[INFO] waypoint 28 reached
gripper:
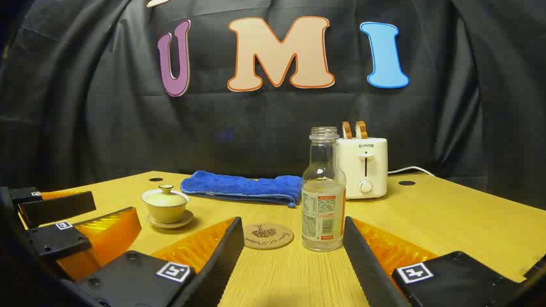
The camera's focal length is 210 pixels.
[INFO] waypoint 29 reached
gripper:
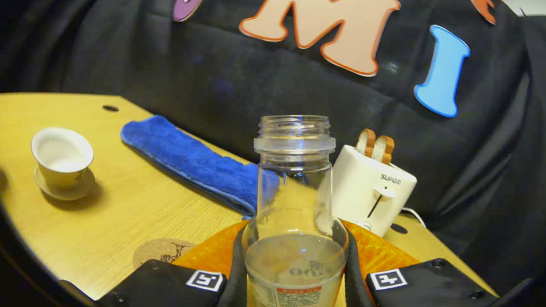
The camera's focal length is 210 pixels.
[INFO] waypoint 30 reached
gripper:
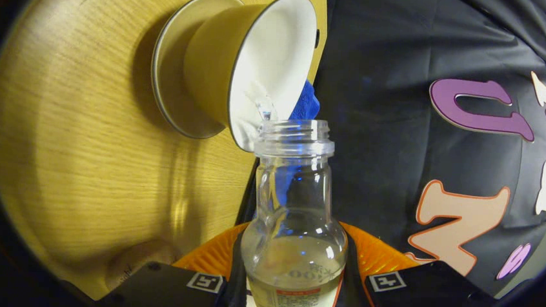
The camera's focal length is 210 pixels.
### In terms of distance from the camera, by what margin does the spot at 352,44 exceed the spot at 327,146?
0.376m.

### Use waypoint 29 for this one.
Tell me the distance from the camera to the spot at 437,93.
0.410m.

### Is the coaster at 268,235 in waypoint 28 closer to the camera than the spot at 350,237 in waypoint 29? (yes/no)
No.

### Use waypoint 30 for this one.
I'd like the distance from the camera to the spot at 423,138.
0.429m.

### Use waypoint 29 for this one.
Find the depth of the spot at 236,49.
0.484m.

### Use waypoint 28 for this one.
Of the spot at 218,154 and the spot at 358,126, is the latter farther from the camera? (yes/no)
No.

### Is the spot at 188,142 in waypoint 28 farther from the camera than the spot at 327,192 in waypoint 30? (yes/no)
Yes.

